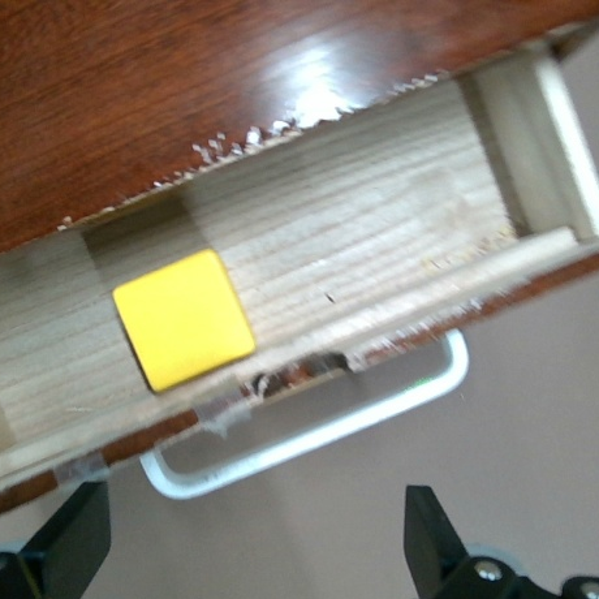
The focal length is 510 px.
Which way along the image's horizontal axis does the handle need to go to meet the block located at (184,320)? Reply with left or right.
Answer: left
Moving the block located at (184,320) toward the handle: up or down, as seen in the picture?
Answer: down
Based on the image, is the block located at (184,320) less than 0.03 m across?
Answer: no
